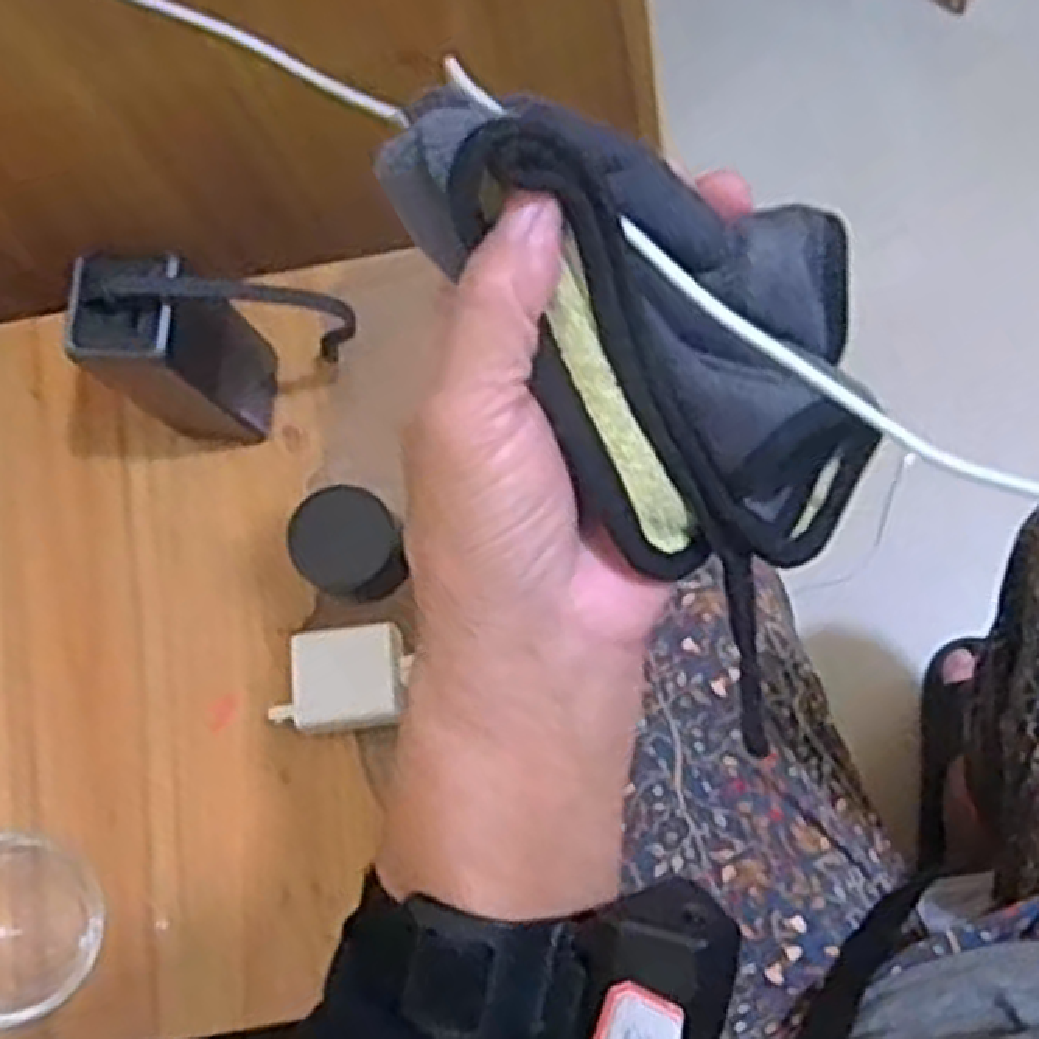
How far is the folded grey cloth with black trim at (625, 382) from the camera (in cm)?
31.6
